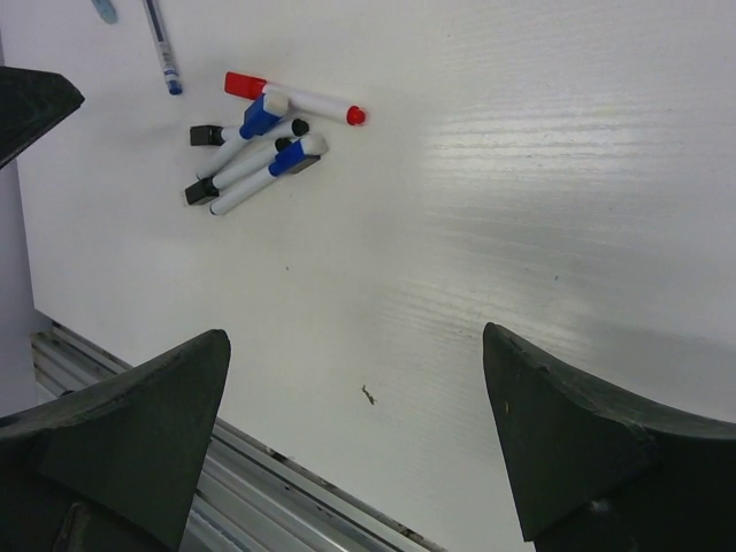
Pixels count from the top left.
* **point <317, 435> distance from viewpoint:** 28.9 cm.
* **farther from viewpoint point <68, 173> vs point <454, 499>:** Point <68, 173>.
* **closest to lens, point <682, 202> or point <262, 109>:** Point <682, 202>.
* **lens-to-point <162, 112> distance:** 34.5 cm.
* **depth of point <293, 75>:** 25.7 cm.
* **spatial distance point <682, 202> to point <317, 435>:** 23.2 cm.
